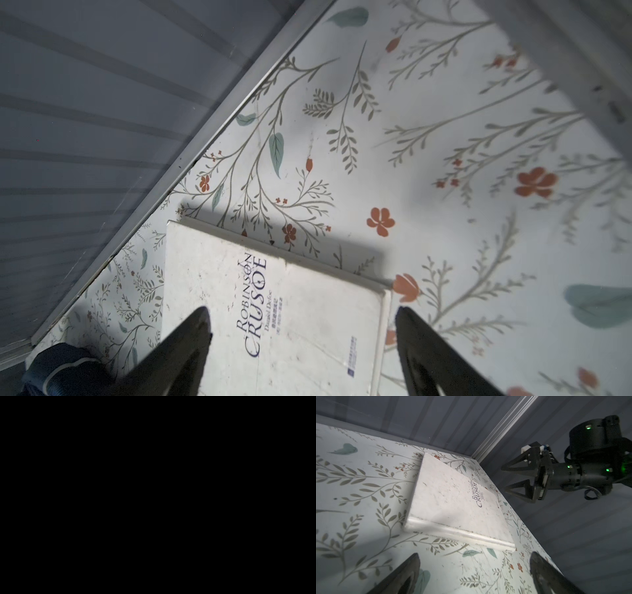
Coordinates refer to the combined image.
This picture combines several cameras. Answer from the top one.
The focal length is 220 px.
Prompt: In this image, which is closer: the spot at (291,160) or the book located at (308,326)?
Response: book located at (308,326)

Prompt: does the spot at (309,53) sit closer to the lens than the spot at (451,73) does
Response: no

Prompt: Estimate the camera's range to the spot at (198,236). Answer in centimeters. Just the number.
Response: 20.6

